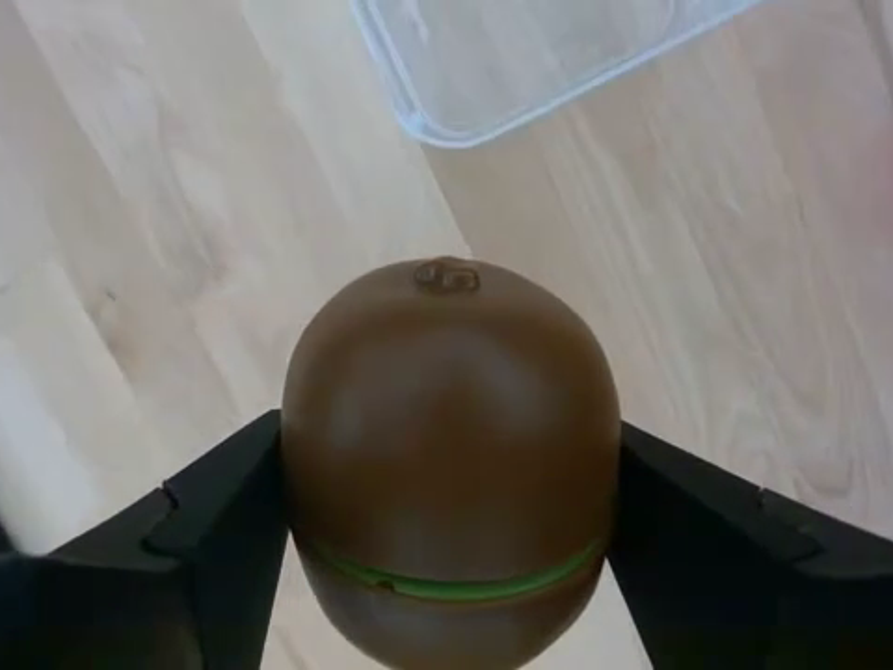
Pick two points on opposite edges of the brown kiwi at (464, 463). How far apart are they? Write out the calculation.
Physical size ≈ 4.8 cm
Edge pixels: (283, 463), (618, 463)
Size in pixels = 618 - 283 = 335 px
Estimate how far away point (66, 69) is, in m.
0.286
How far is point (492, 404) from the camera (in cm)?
7.6
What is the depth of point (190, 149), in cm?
28.7
